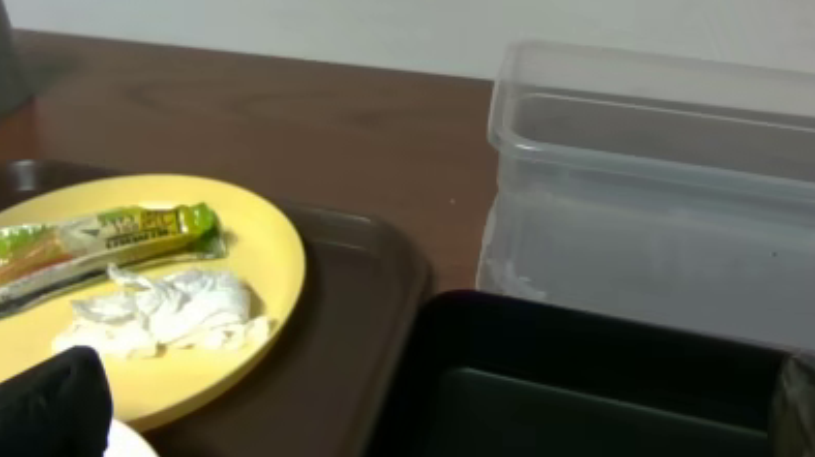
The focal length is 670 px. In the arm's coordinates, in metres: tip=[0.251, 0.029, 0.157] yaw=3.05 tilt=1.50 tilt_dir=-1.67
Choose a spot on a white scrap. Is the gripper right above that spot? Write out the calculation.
White scrap: pixel (168, 309)
Spot straight below the gripper: below the picture
Gap right in the picture ≈ -0.123 m
Gap up in the picture ≈ 0.178 m
Picture right, in the arm's axes = (cos(yaw), sin(yaw)) = (cos(3.05), sin(3.05)) = (-0.996, 0.091)
Picture up, in the arm's axes = (-sin(yaw), cos(yaw)) = (-0.091, -0.996)
Move = gap right * picture right + gap up * picture up = -0.123 * (-0.996, 0.091) + 0.178 * (-0.091, -0.996) = (0.106, -0.188) m
New position = tip + move = (0.251, 0.029) + (0.106, -0.188) = (0.357, -0.159) m
Distance to move = sqrt(0.106^2 + (-0.188)^2) = 0.216 m
Lined up (within 0.02 m)? 0.216 >= 0.02, so no
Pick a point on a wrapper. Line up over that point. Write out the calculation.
Wrapper: pixel (75, 251)
Spot straight below the gripper: below the picture
Gap right in the picture ≈ -0.180 m
Gap up in the picture ≈ 0.210 m
Picture right, in the arm's axes = (cos(yaw), sin(yaw)) = (cos(3.05), sin(3.05)) = (-0.996, 0.091)
Picture up, in the arm's axes = (-sin(yaw), cos(yaw)) = (-0.091, -0.996)
Move = gap right * picture right + gap up * picture up = -0.180 * (-0.996, 0.091) + 0.210 * (-0.091, -0.996) = (0.160, -0.226) m
New position = tip + move = (0.251, 0.029) + (0.160, -0.226) = (0.411, -0.197) m
Distance to move = sqrt(0.160^2 + (-0.226)^2) = 0.277 m
Lined up to begin with (within 0.02 m)? 0.277 >= 0.02, so no
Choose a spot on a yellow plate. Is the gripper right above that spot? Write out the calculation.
Yellow plate: pixel (263, 255)
Spot straight below the gripper: below the picture
Gap right in the picture ≈ -0.091 m
Gap up in the picture ≈ 0.235 m
Picture right, in the arm's axes = (cos(yaw), sin(yaw)) = (cos(3.05), sin(3.05)) = (-0.996, 0.091)
Picture up, in the arm's axes = (-sin(yaw), cos(yaw)) = (-0.091, -0.996)
Move = gap right * picture right + gap up * picture up = -0.091 * (-0.996, 0.091) + 0.235 * (-0.091, -0.996) = (0.069, -0.242) m
New position = tip + move = (0.251, 0.029) + (0.069, -0.242) = (0.320, -0.213) m
Distance to move = sqrt(0.069^2 + (-0.242)^2) = 0.252 m
Lined up (within 0.02 m)? 0.252 >= 0.02, so no
